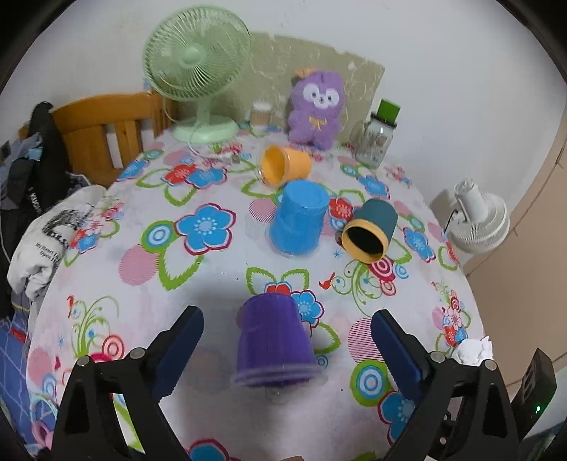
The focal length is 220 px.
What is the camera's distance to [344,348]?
21.4 cm

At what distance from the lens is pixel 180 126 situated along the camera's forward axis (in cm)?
44.5

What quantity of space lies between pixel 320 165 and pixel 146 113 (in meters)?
0.531

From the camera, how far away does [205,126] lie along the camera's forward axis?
1.482ft

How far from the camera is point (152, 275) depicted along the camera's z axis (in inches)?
8.70

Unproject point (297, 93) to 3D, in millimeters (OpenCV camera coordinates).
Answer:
(29, -386, 448)

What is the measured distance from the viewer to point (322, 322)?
0.230 metres

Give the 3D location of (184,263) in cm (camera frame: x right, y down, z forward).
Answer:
(-12.1, 1.9, 24.2)

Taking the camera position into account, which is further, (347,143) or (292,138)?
(347,143)

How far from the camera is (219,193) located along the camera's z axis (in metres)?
0.332

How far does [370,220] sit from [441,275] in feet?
0.646

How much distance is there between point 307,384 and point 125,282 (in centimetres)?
23.1

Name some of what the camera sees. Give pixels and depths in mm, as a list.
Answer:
- ribbed purple plastic cup (274, 340): 147 mm
- orange cup (283, 165): 354 mm
- blue plastic cup (299, 218): 237 mm

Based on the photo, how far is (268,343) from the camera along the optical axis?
0.146m

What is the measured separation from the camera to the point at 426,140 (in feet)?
1.869

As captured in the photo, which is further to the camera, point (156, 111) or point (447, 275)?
point (156, 111)

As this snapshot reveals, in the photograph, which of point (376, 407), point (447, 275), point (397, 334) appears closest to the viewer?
point (397, 334)

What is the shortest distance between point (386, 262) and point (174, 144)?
501 mm
